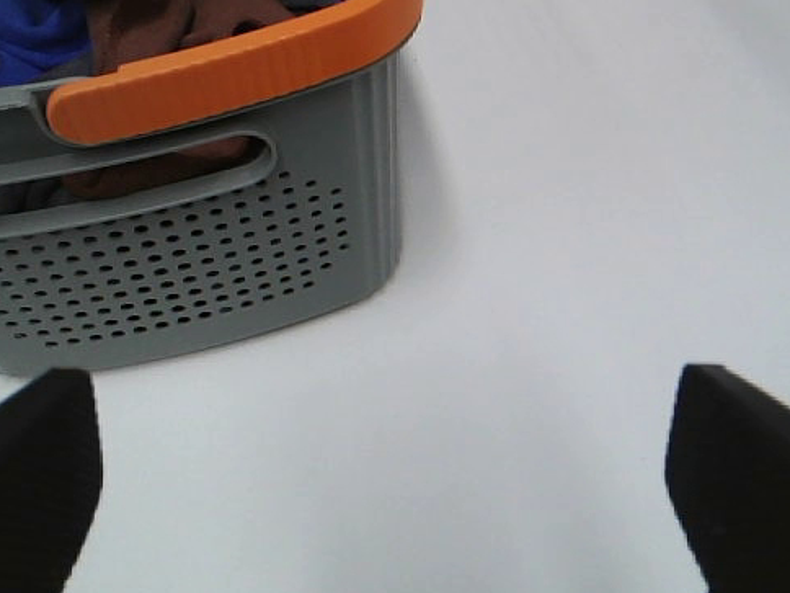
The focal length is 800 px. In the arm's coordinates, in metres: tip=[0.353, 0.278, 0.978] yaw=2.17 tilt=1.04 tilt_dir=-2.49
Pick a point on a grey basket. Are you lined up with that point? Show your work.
Grey basket: at (177, 273)
Going straight down, the gripper lands: below the picture
Error right in the picture: about -0.103 m
Error up in the picture: about 0.154 m
Picture right, in the arm's axes = (cos(yaw), sin(yaw)) = (cos(2.17), sin(2.17)) = (-0.564, 0.826)
Picture up, in the arm's axes = (-sin(yaw), cos(yaw)) = (-0.826, -0.564)
Move = error right * picture right + error up * picture up = -0.103 * (-0.564, 0.826) + 0.154 * (-0.826, -0.564) = (-0.069, -0.172) m
Target = tip + move = (0.353, 0.278) + (-0.069, -0.172) = (0.284, 0.106) m
Length of the move = sqrt((-0.069)^2 + (-0.172)^2) = 0.185 m
Lined up (within 0.02 m)? 0.185 >= 0.02, so no
